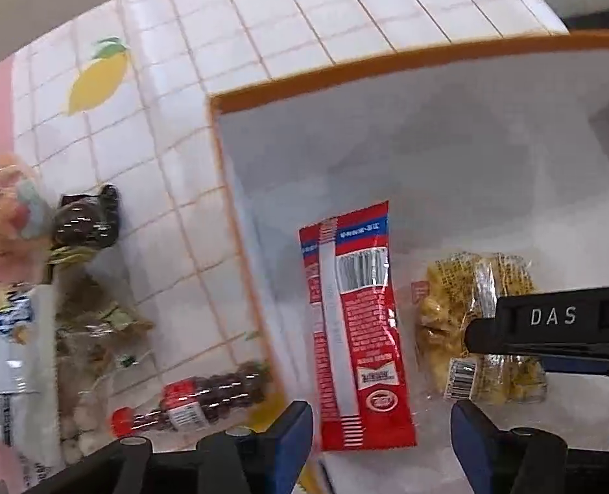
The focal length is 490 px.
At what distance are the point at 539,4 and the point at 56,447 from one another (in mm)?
503

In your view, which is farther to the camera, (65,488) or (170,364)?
(170,364)

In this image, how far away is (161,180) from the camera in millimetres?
327

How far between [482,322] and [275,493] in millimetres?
136

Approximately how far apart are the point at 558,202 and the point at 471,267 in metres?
0.10

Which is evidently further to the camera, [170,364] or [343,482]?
[170,364]

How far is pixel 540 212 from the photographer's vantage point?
29.2 centimetres

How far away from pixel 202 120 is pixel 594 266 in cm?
29.0

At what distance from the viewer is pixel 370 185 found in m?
0.31

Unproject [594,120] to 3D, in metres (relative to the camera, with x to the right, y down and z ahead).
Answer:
(0.212, -0.102, 0.308)

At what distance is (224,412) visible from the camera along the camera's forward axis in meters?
0.25

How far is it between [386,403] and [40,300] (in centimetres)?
20.1

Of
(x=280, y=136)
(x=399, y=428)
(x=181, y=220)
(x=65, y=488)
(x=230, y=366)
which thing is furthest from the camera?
(x=181, y=220)

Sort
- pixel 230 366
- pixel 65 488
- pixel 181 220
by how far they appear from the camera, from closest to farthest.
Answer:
pixel 65 488
pixel 230 366
pixel 181 220

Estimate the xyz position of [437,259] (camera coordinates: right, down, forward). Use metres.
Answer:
(0.081, 0.007, 0.287)

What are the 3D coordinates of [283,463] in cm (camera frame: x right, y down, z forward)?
(-0.6, 4.8, 10.1)

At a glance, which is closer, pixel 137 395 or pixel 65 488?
pixel 65 488

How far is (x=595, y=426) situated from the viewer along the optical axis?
24.0 cm

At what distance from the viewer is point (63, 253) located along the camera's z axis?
0.26 metres

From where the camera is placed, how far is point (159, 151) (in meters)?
0.33

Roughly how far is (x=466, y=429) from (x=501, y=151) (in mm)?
246

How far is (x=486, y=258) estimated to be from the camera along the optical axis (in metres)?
0.26

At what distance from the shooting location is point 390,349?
234 millimetres
